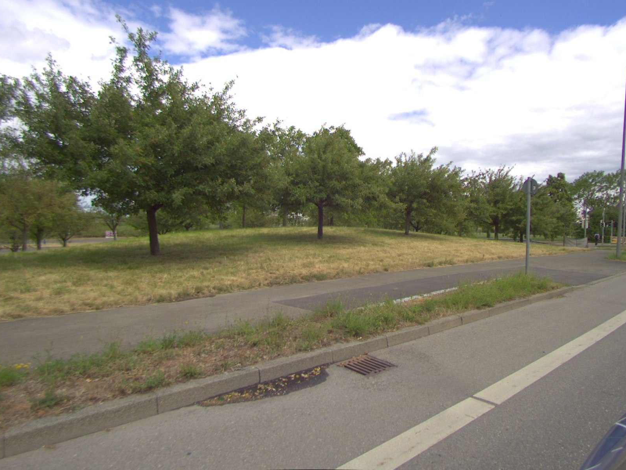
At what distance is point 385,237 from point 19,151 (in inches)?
642

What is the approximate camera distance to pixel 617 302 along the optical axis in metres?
8.48

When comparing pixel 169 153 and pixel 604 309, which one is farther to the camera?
pixel 169 153

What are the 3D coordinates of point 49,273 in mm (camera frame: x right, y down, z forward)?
(-6041, 841, 8965)

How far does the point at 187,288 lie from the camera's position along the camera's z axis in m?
8.07

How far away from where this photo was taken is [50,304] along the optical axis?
6.48 metres

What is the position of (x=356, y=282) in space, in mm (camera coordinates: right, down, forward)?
(1133, 1178, 10121)

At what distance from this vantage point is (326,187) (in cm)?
1591

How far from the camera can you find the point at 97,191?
411 inches

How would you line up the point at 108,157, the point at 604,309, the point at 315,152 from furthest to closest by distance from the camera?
the point at 315,152, the point at 108,157, the point at 604,309

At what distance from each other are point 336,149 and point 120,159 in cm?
896

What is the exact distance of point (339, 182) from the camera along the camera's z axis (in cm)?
1724

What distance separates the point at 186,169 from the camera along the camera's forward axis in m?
11.0

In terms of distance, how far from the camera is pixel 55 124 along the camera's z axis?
9.35 metres

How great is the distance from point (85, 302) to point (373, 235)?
16.8 meters

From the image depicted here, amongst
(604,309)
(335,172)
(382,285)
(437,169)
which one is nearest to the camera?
(604,309)

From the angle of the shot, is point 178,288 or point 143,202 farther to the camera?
point 143,202

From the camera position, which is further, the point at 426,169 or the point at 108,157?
the point at 426,169

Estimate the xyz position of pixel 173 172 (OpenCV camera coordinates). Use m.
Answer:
(-3.87, -1.66, 10.82)

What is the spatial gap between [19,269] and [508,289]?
11.3 meters

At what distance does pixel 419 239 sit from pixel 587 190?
208 feet

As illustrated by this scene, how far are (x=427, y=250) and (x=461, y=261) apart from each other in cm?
188

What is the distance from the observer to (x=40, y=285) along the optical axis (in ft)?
25.5
